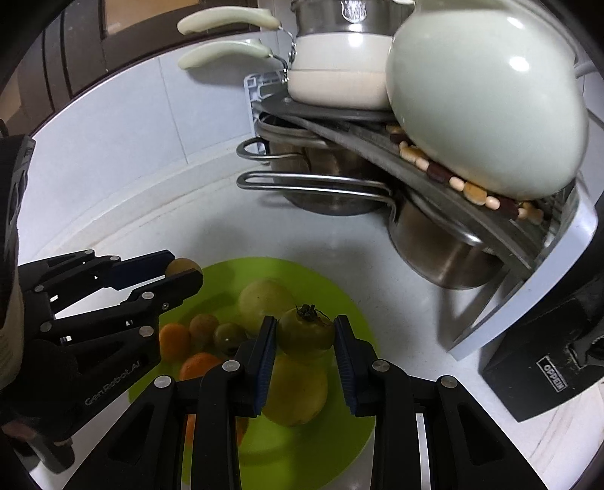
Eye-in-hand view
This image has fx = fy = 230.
Question: At which pixel can you see the lime green plate, and how far away, in m?
Answer: <333, 440>, 0.125 metres

